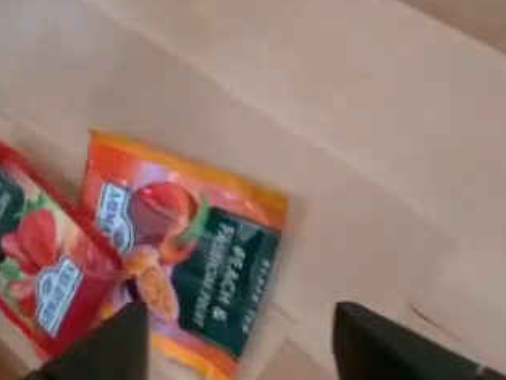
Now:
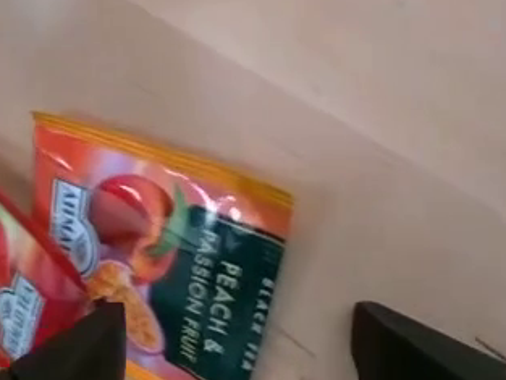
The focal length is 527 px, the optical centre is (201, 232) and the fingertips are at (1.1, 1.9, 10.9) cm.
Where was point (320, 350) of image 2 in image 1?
[300, 317]
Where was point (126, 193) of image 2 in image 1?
[161, 195]
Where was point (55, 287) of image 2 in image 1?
[94, 266]
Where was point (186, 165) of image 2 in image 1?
[210, 176]
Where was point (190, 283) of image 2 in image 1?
[207, 263]
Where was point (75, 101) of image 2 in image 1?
[125, 123]
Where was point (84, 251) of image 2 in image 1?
[122, 238]
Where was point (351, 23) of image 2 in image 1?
[328, 89]
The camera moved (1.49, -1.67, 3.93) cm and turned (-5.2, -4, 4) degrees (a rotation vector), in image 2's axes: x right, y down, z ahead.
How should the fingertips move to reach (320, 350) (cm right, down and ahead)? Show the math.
Same point in image 1: (300, 317)
Lens distortion: small
With the camera's turn undone = (300, 317) rotated by (5.2, 4, -4) degrees = (342, 261)
Shift in y = 261 − 350 = -89 px
Pixels from centre = 261 − 232 = 29 px
Depth = (focal length × move down − pixels from centre × move ahead) / shift = (527 × (-1.67) − 29 × 3.93) / (-89) = (-880.09 − 113.97) / (-89) = -994.06 / (-89) = 11.2 cm
Right of the camera = (x − centre x) × depth / focal length = (320 − 201) × 11.2 / 527 = 2.5 cm
Down from the camera = (y − centre y) × depth / focal length = (350 − 232) × 11.2 / 527 = 2.5 cm
From the fingertips = (right, down, depth) − fingertips = (2.5, 2.5, 11.2) − (1.1, 1.9, 10.9) = (1.4, 0.6, 0.3) cm
Would closing now pinch that exact spot? yes
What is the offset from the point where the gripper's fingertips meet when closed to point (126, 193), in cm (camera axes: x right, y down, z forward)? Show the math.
Same point in image 1: (161, 195)
Lens distortion: small
With the camera's turn undone = (161, 195) rotated by (5.2, 4, -4) degrees = (193, 148)
Shift in x = 193 − 126 = 67 px
Pixels from centre = 193 − 201 = -8 px
Depth = (focal length × move right − pixels from centre × move ahead) / shift = (527 × 1.49 − (-8) × 3.93) / 67 = (785.23 − (-31.44)) / 67 = 816.67 / 67 = 12.2 cm
Right of the camera = (x − centre x) × depth / focal length = (126 − 201) × 12.2 / 527 = -1.7 cm
Down from the camera = (y − centre y) × depth / focal length = (193 − 232) × 12.2 / 527 = -0.9 cm
From the fingertips = (right, down, depth) − fingertips = (-1.7, -0.9, 12.2) − (1.1, 1.9, 10.9) = (-2.8, -2.8, 1.3) cm
Would closing now pinch that exact spot? no
